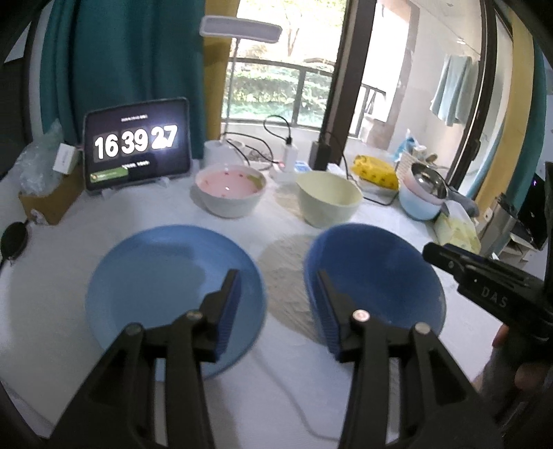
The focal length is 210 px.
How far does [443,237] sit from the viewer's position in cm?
36.6

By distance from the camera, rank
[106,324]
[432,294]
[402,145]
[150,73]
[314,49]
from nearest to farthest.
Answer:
[106,324], [432,294], [150,73], [402,145], [314,49]

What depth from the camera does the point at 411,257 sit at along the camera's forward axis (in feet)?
0.74

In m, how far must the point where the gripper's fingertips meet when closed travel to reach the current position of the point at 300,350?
0.13

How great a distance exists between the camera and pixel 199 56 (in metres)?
0.31

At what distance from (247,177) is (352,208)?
200 mm

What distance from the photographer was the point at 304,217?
37.2 cm

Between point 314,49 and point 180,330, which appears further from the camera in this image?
point 314,49

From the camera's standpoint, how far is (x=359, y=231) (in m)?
0.24

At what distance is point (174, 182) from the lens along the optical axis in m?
0.41

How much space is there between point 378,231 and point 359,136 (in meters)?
2.33

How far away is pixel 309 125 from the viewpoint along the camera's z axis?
1.98m

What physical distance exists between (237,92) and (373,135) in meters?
1.48

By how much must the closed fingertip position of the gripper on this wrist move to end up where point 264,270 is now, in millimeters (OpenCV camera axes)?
(-13, 29, 150)

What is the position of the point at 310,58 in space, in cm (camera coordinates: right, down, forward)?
(32.5, -149.9, 147.8)

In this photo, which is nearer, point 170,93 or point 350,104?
point 170,93

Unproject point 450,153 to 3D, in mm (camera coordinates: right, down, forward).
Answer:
(1952, -769, 1641)

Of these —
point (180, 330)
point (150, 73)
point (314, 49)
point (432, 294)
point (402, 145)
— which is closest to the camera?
point (180, 330)

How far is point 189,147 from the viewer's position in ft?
1.36

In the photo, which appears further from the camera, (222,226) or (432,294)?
(222,226)

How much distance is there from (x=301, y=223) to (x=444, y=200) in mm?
361

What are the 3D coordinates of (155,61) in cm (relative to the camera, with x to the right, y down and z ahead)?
(-25.6, -34.8, 29.9)

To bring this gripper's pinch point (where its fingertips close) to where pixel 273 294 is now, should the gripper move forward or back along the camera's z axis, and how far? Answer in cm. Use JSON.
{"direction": "forward", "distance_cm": 12.2}

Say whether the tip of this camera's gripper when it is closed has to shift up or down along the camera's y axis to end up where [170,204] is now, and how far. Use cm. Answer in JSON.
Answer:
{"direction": "up", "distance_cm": 7.0}

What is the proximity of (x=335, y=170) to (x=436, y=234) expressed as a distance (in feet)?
1.02

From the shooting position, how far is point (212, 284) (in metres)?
0.24

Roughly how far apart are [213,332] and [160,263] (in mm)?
207
